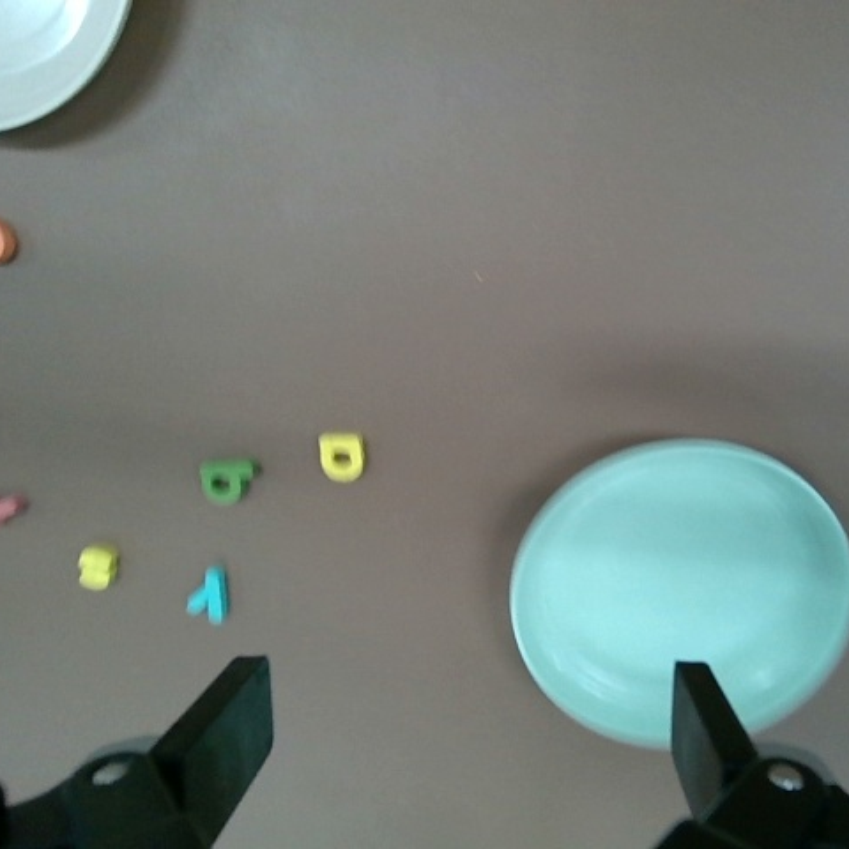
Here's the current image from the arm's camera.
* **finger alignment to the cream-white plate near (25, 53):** Left 0.232 m, up 0.222 m
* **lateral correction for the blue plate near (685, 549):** Right
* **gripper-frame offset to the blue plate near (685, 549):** Right 0.110 m, down 0.040 m, forward 0.238 m
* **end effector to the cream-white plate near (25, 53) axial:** 0.199 m
